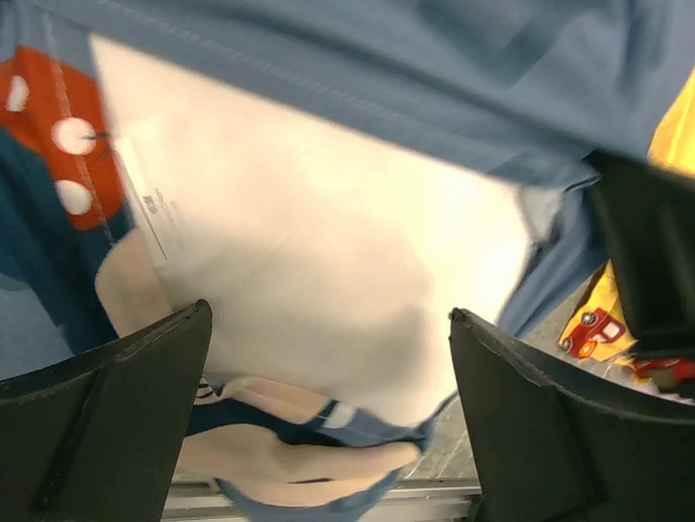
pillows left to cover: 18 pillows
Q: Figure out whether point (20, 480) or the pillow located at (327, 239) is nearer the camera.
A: Point (20, 480)
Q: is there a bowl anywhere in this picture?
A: no, there's no bowl in view.
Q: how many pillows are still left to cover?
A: there are 18 pillows left to cover.
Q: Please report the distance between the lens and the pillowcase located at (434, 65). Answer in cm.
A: About 13.7 centimeters
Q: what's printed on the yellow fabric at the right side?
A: a small red car
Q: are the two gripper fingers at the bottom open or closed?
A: open
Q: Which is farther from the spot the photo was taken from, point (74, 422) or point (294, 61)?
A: Point (294, 61)
